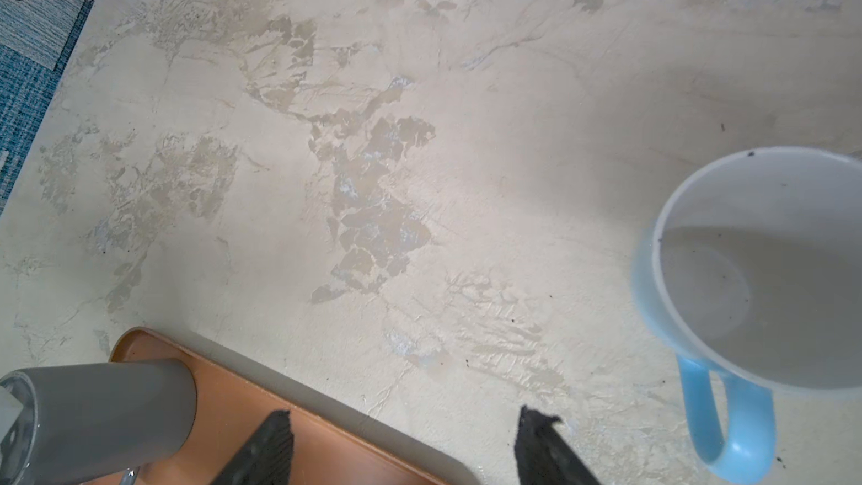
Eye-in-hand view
> If the left and right halves of the photo were swapped, would the blue handle at 739,457 end up in the right half?
1) yes 2) no
2
> Which side of the photo, bottom or top, should a crop start from so that the blue handle at 739,457 disappears before the mug at 846,236?
1) bottom 2) top
1
> In the camera view, which side of the blue handle at 739,457, left or right, faces away from the gripper?
1) right 2) left
1
